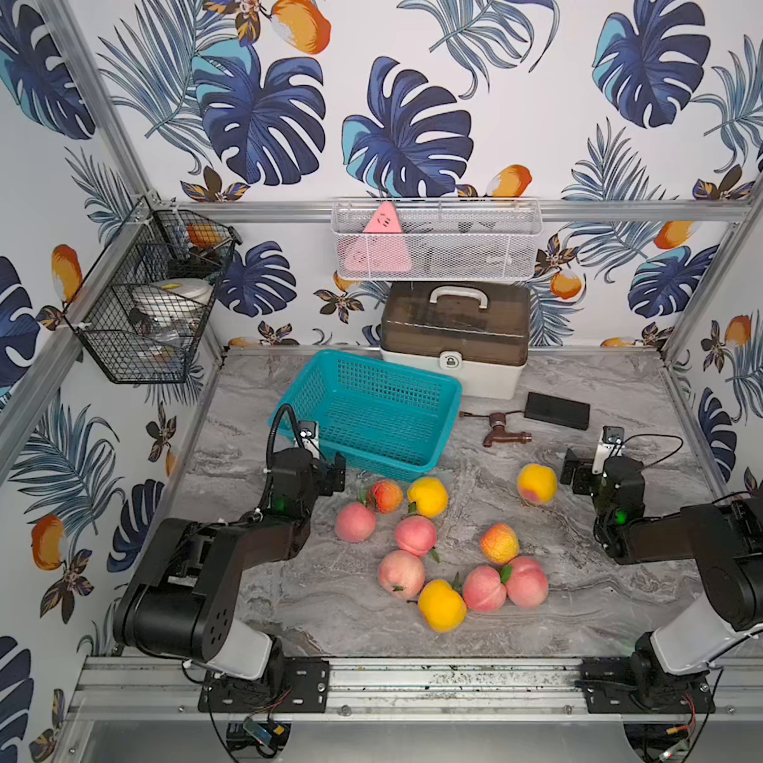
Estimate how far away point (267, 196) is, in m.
0.936
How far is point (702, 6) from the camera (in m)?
0.716
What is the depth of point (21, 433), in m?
0.612
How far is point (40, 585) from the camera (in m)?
0.691
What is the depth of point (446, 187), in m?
0.942
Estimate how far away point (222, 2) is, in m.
0.709
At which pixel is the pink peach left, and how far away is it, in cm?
(401, 573), 80.6 cm
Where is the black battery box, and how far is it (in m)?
(545, 407), 1.107 m
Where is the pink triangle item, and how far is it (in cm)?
(381, 247), 91.8 cm
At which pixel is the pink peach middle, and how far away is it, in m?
(416, 535), 0.854 m
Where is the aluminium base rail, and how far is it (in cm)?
(112, 685), 77.2 cm
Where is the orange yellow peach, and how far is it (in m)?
(499, 542), 0.857 m
